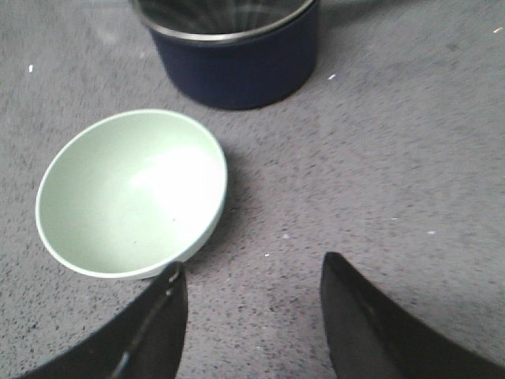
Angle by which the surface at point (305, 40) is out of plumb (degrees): 1
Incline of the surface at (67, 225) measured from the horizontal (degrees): 75
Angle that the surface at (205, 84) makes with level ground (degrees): 87
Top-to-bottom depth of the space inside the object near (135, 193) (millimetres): 55
